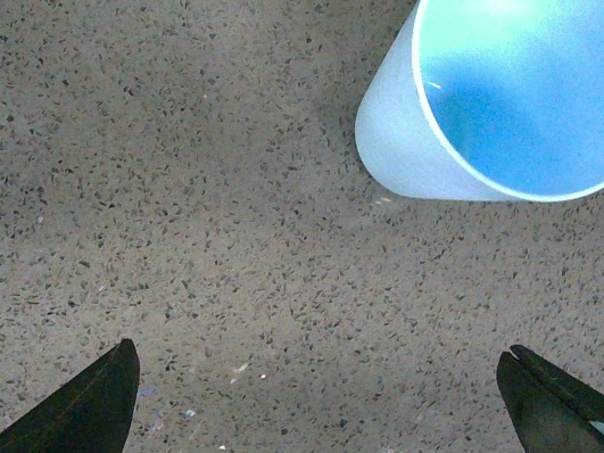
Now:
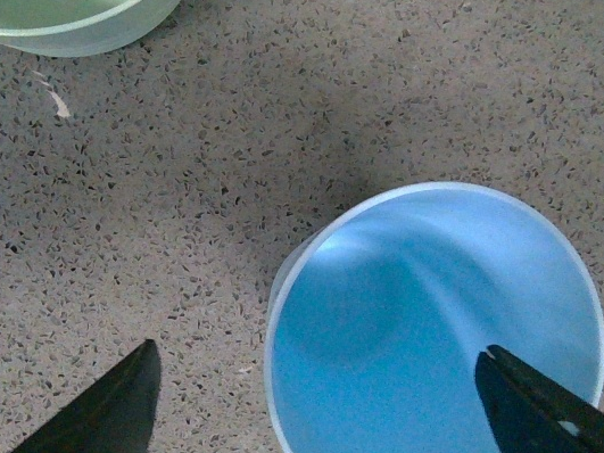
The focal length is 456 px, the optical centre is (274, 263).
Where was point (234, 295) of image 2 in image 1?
[323, 128]
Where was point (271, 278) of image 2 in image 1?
[353, 113]
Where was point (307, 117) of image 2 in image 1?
out of view
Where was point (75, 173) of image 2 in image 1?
[183, 23]
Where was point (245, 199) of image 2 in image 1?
[327, 45]
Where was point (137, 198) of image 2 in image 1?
[236, 44]
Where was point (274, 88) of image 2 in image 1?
out of view
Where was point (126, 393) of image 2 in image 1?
on the gripper
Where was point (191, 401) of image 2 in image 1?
[291, 222]
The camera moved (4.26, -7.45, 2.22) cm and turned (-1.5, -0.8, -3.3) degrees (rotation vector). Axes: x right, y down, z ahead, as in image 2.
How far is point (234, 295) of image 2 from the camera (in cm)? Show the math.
In image 1: (323, 128)
Lens distortion: small
Corrected for the turn = (323, 128) rotated by (1.5, 0.8, 3.3) degrees = (338, 118)
Shift in y = 118 - 295 = -177 px
Pixels from centre = 118 - 263 = -145 px
Depth = (focal length * move down - pixels from centre * move ahead) / shift = (456 * (-7.45) - (-145) * 2.22) / (-177) = (-3397.2 - (-321.9)) / (-177) = -3075.3 / (-177) = 17.4 cm
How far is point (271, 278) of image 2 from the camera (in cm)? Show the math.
In image 1: (353, 113)
Lens distortion: small
Corrected for the turn = (353, 113) rotated by (1.5, 0.8, 3.3) degrees = (369, 104)
Shift in y = 104 - 278 = -174 px
Pixels from centre = 104 - 263 = -159 px
Depth = (focal length * move down - pixels from centre * move ahead) / shift = (456 * (-7.45) - (-159) * 2.22) / (-174) = (-3397.2 - (-352.98)) / (-174) = -3044.22 / (-174) = 17.5 cm
